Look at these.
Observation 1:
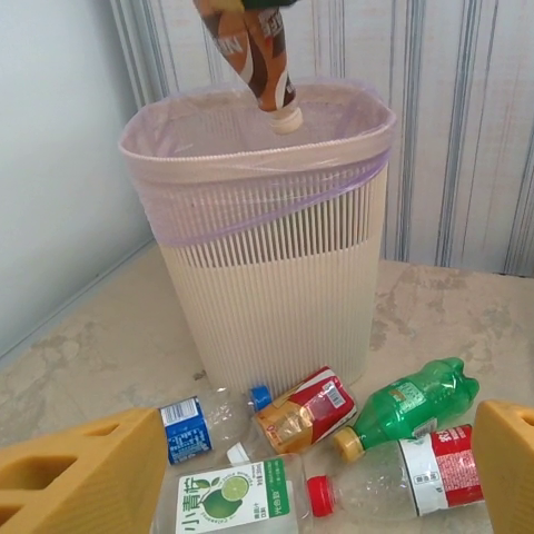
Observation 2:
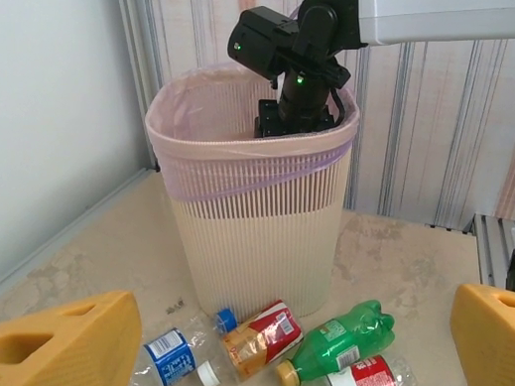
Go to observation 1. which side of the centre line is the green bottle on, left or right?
Right.

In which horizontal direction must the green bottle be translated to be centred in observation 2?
Left.

